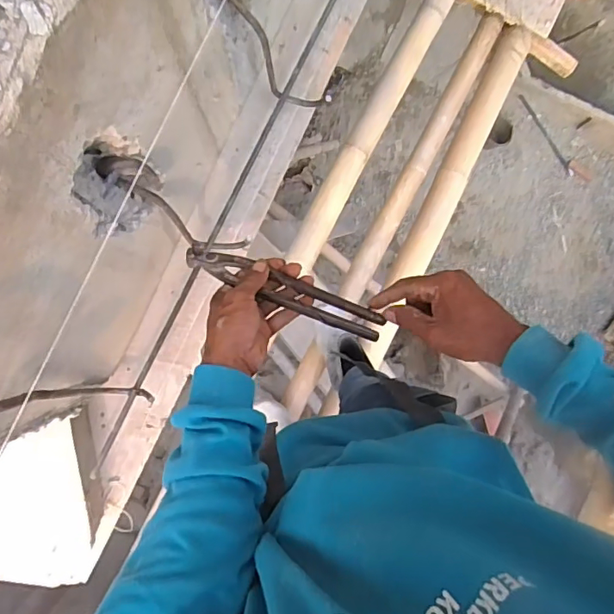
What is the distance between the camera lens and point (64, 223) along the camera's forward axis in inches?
14.20

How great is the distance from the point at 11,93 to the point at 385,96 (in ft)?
4.224

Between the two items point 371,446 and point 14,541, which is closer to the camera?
point 371,446

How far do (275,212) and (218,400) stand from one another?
174.0 centimetres

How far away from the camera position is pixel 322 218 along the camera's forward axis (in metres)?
1.339

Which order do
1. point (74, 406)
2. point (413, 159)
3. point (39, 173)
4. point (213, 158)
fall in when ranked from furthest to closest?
point (413, 159), point (213, 158), point (74, 406), point (39, 173)

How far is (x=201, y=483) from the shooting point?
1.295 feet

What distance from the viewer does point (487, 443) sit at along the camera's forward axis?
0.442m

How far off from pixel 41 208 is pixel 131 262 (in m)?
0.200

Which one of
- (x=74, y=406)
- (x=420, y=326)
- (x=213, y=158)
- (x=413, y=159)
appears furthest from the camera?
(x=413, y=159)

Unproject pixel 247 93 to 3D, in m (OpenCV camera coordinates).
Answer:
(-0.076, -0.274, 0.645)

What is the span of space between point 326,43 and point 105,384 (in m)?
0.545

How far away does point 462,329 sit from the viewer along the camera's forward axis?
443mm

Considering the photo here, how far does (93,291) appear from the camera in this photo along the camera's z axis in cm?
46.1

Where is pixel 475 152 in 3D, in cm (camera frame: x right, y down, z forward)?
(46.3, -42.3, 140.0)

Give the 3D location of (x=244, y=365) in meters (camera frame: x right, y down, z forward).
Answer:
(-0.059, 0.055, 0.477)

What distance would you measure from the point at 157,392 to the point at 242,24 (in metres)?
0.454

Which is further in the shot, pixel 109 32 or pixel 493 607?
pixel 109 32

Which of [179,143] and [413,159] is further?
[413,159]

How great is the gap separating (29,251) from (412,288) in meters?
0.319

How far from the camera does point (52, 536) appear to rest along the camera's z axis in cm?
67.4

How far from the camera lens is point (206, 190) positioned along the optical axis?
2.153ft

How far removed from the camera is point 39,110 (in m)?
0.284
